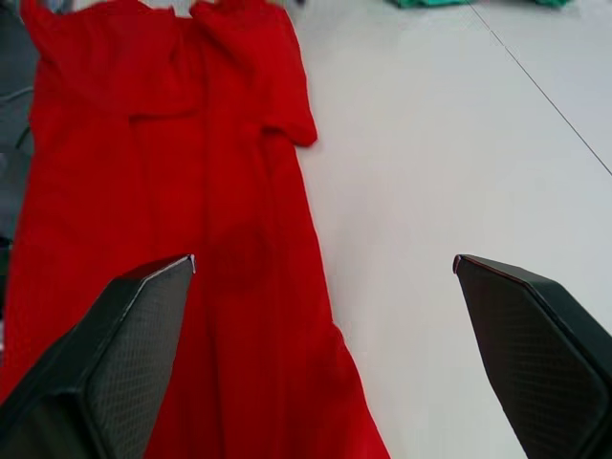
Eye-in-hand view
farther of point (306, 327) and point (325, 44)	point (325, 44)
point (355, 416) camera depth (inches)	6
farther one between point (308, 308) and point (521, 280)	point (308, 308)
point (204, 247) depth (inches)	8
